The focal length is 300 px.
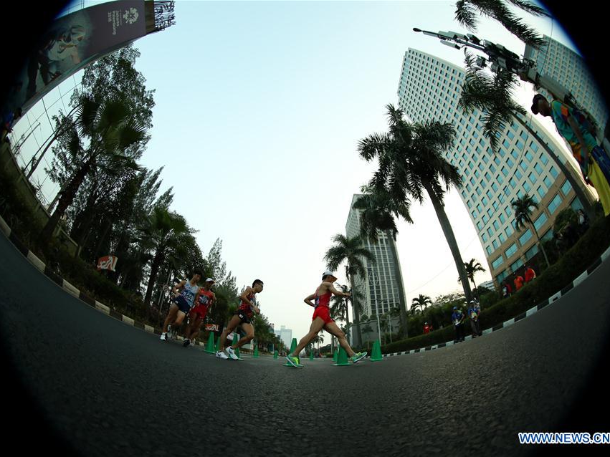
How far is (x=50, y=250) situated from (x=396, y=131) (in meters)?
17.5

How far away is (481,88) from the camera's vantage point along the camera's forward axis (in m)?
1.94

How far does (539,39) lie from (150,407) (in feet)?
7.73

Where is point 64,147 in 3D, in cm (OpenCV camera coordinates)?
(-131, -44, 166)

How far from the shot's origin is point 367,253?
31.2m

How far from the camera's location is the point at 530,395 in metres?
1.04

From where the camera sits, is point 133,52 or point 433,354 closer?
point 433,354

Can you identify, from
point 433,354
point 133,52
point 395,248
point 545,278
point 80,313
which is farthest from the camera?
point 395,248

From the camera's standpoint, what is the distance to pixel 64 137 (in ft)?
5.49

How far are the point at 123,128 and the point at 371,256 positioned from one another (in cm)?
3032

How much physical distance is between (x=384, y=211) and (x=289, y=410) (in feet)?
74.1

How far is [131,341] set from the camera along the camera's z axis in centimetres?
309

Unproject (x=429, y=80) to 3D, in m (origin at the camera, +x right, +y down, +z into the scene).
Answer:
(1.66, -1.97, 3.97)

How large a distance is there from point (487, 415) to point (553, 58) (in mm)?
1557

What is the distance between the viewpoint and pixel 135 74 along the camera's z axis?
397 centimetres

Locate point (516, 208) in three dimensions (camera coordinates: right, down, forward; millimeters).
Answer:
(1322, -123, 1853)

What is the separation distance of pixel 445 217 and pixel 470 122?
11.9m

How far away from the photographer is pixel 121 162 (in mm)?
2756

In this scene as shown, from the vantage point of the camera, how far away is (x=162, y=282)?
53.4 feet

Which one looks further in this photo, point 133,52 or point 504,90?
point 133,52

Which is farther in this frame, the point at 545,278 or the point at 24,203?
the point at 545,278

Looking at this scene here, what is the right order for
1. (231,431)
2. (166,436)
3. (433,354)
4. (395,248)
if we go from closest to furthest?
(166,436) < (231,431) < (433,354) < (395,248)

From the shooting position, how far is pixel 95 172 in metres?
2.17
